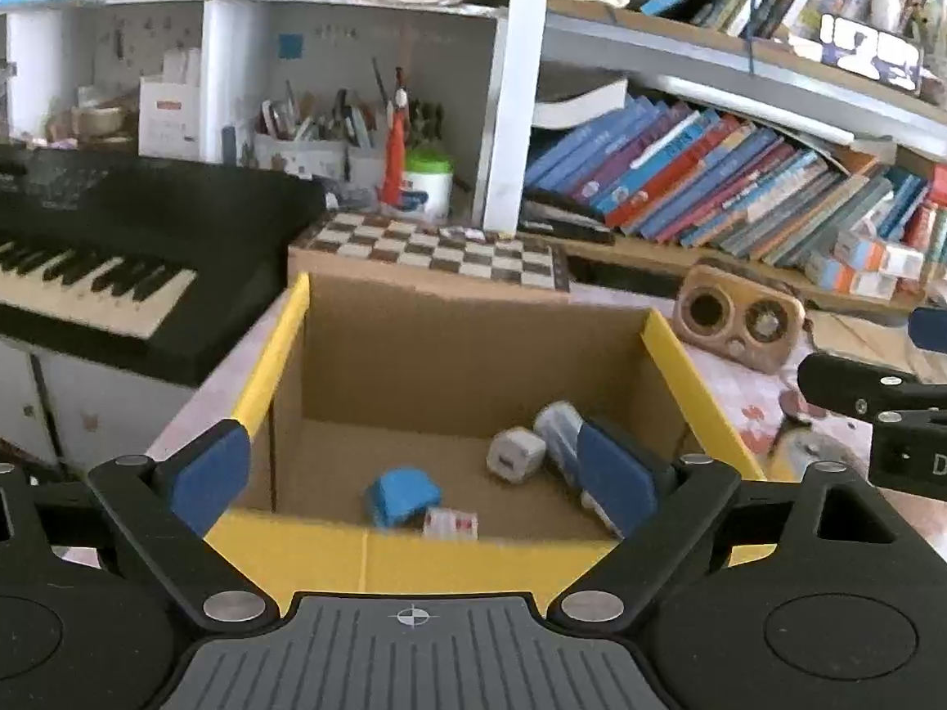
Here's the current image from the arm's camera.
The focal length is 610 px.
Q: the white charger cube how wide
(Unit: centimeters)
A: 3.7 cm
Q: Roughly how far is the open cardboard box at (685, 375) from the white charger cube at (514, 454) in the actual scene (centimeters)?
A: 11.9 cm
Q: Find the distance between the white cylinder and the camera. (Unit: centimeters)
A: 38.7 cm
Q: What is the depth value of the black keyboard piano (centimeters)?
A: 60.6 cm
